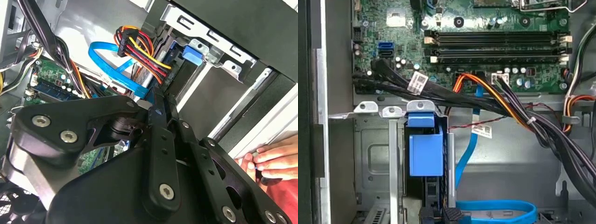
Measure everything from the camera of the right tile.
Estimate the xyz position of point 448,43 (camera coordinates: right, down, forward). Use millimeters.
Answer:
(2, -76, 306)

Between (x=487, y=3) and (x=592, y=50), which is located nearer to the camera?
(x=487, y=3)

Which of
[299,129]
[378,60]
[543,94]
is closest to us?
[299,129]

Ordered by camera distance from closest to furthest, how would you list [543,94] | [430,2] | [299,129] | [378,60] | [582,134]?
[299,129]
[378,60]
[582,134]
[430,2]
[543,94]

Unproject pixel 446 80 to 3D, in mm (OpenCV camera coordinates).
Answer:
(-1, -35, 309)

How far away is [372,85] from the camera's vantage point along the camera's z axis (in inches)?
10.47

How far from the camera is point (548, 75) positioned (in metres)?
0.324

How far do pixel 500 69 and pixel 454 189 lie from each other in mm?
167

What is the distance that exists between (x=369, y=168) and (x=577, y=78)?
26.1cm

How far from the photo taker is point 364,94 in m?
0.311

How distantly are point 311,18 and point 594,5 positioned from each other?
296mm

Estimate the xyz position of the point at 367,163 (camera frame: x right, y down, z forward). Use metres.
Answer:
(-0.094, 0.062, 0.318)

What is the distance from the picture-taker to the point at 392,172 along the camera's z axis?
173 mm

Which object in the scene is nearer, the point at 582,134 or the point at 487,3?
the point at 582,134

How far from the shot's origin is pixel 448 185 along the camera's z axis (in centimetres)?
18.5

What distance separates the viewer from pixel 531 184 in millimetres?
342

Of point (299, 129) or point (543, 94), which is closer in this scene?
point (299, 129)

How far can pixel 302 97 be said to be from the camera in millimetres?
148

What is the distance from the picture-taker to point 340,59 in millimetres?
249

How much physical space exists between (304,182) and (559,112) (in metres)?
0.283

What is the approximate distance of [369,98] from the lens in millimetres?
314

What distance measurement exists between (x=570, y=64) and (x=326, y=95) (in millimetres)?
279

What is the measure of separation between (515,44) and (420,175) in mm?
204
